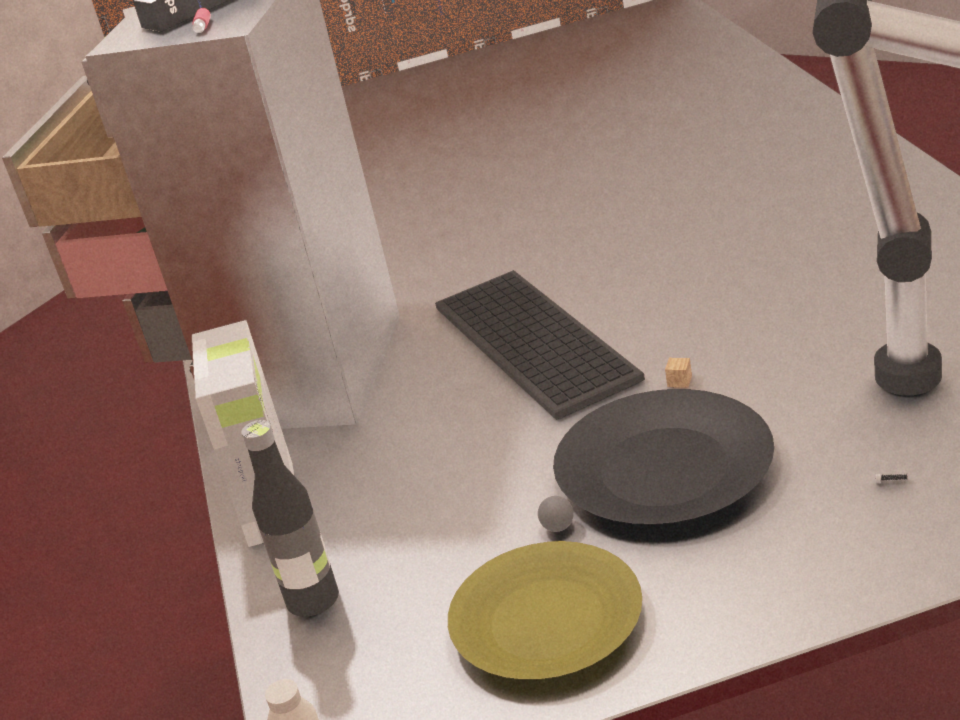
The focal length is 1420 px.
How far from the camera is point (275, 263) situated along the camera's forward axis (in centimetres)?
170.9

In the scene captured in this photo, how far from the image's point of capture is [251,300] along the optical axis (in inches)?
68.71

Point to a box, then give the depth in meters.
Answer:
[232, 407], 1.555 meters

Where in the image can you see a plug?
(201,20)

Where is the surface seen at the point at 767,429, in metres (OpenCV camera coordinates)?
(0.329, 0.079, 1.619)

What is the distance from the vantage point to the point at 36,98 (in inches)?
148.18

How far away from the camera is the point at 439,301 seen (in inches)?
79.84

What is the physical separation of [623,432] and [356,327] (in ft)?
1.276

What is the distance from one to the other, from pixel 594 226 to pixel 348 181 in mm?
464

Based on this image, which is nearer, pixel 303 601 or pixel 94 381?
pixel 303 601

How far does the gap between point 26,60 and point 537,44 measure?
1568 mm

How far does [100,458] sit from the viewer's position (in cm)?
318.8

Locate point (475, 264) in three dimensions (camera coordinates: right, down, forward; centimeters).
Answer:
(-0.7, -14.4, 213.1)

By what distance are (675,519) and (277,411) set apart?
0.579 metres

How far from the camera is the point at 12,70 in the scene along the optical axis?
3689 mm

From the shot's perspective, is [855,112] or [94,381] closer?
[855,112]

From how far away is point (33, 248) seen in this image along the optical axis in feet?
12.607

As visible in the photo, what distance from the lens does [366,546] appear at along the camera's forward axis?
5.296 ft

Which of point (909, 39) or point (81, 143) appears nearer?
point (909, 39)
